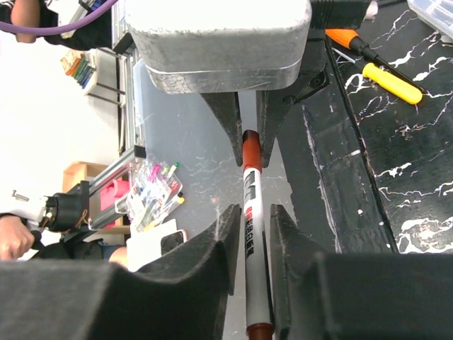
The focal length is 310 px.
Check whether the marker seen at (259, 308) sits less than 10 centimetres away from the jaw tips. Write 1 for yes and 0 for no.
1

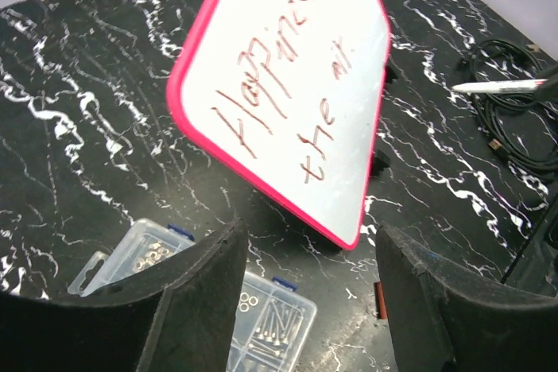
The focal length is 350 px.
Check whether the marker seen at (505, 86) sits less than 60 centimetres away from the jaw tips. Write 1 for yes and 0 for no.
1

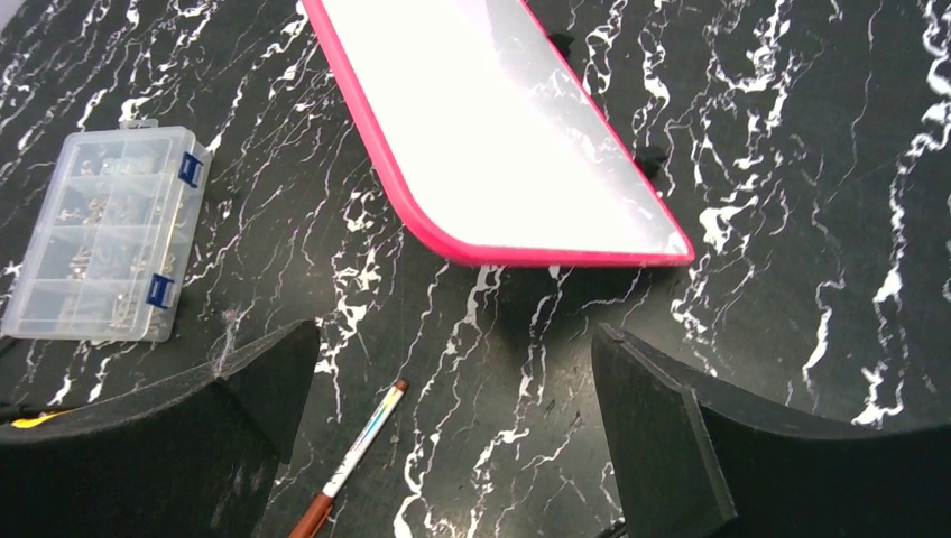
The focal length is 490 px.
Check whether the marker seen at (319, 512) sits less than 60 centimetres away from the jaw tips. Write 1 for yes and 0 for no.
1

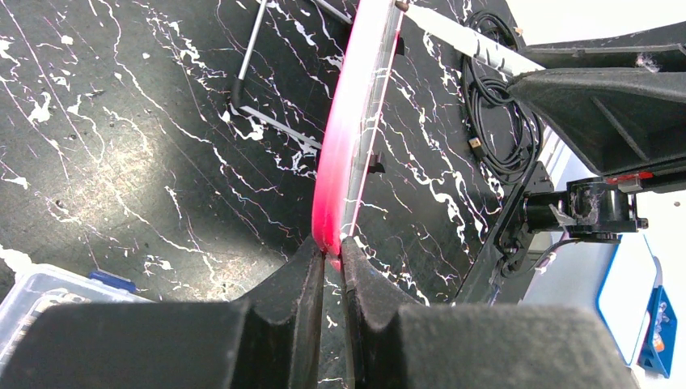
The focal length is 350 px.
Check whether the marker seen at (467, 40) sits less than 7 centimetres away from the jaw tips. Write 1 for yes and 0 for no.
0

